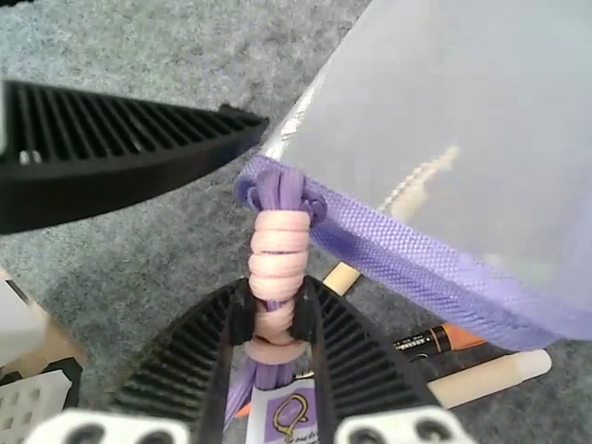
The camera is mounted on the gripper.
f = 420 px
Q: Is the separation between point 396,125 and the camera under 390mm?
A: yes
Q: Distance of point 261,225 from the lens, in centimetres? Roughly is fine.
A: ~12cm
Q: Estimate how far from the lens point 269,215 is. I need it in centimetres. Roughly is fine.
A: ~11cm
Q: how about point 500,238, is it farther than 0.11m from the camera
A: yes
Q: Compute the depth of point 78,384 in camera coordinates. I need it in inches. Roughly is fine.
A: ~8in
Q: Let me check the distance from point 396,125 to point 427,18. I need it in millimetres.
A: ~67mm
